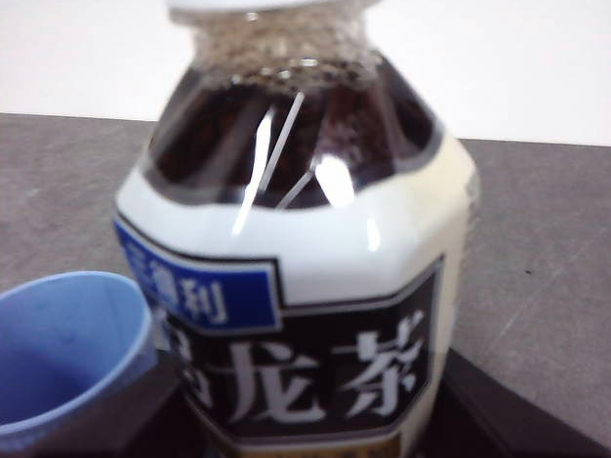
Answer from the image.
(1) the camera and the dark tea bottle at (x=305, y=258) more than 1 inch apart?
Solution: Yes.
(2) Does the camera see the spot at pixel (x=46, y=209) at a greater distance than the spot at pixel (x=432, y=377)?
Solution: Yes.
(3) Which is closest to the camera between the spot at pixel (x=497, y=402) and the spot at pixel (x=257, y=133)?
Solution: It looks like the spot at pixel (x=257, y=133) is nearer.
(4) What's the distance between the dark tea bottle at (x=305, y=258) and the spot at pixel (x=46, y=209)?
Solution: I'd say 19.3 inches.
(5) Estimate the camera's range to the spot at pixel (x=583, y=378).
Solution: It's 11.2 inches away.
